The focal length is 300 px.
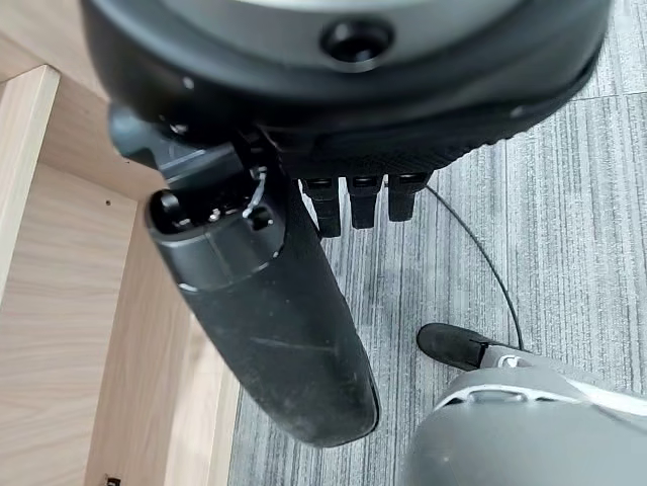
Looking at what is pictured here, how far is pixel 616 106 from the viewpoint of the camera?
513mm

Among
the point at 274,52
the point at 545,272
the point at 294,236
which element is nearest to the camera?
the point at 274,52

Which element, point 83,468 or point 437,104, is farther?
point 83,468

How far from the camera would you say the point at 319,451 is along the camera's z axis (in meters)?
0.562

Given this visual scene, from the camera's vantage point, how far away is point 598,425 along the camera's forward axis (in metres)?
0.149

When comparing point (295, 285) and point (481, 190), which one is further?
point (481, 190)

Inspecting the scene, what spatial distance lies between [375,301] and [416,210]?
19.4 centimetres

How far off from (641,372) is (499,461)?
1.662 feet

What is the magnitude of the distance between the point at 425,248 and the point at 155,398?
2.005ft

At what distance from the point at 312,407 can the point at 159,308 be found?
68.0 centimetres

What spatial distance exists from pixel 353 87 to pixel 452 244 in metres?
0.564

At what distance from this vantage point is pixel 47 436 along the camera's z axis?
0.583m

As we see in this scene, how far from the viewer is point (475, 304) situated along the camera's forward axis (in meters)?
0.530

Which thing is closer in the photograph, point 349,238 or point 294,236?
point 294,236

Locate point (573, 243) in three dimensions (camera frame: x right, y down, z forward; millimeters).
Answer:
(413, -16, 500)

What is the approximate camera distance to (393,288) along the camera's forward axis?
0.580 metres

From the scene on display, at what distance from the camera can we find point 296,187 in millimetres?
76

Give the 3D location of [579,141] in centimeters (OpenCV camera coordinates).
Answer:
(44.4, -19.3, 52.3)

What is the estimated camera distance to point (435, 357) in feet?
1.720

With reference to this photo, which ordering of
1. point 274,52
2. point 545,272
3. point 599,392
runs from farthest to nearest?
point 545,272
point 599,392
point 274,52

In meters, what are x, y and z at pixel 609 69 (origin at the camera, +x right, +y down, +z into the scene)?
(0.504, -0.322, 0.525)

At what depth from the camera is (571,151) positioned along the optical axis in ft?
1.724

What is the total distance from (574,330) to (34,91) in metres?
0.779
